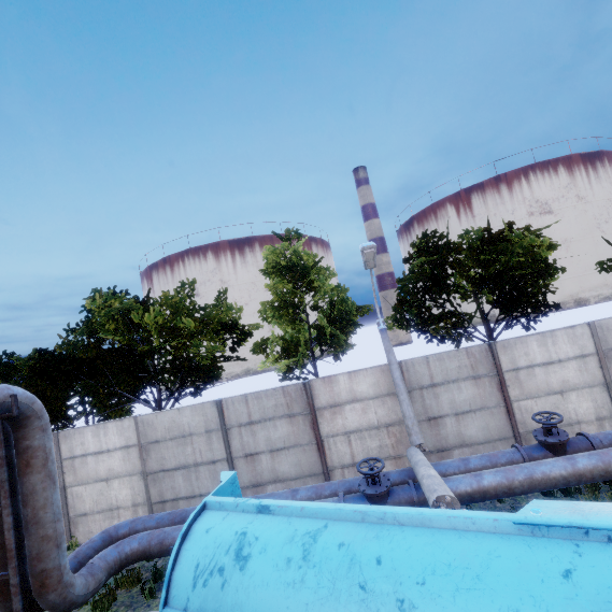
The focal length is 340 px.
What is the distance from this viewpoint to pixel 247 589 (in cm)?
405

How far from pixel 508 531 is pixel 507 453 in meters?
5.98

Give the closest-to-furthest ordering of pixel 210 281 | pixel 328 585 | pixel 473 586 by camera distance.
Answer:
1. pixel 473 586
2. pixel 328 585
3. pixel 210 281

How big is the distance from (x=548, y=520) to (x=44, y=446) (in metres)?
8.16

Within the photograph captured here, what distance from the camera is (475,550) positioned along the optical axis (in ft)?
11.0

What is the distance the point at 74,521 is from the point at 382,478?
10.4 m

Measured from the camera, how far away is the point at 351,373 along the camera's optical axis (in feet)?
35.6

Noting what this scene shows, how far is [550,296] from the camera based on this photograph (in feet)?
227

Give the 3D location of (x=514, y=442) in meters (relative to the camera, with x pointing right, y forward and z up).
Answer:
(6.20, 10.21, -4.06)

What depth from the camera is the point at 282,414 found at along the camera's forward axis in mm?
10868

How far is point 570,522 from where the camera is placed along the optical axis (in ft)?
10.4

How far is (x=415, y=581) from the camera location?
10.9 feet

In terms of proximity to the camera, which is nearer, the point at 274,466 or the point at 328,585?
the point at 328,585

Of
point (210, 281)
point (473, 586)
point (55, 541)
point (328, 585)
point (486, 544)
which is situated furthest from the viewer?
point (210, 281)

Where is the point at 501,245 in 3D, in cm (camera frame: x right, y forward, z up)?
(777, 1355, 239)

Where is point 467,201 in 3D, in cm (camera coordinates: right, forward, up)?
(3608, 7636, 2335)

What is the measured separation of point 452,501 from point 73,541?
12.1 m

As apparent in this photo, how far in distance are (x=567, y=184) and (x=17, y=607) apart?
91.0 m

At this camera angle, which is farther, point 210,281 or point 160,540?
point 210,281

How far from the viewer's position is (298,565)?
3964 mm

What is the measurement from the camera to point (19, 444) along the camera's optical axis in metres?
6.56

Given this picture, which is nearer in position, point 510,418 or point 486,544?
point 486,544

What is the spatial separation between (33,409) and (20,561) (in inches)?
115
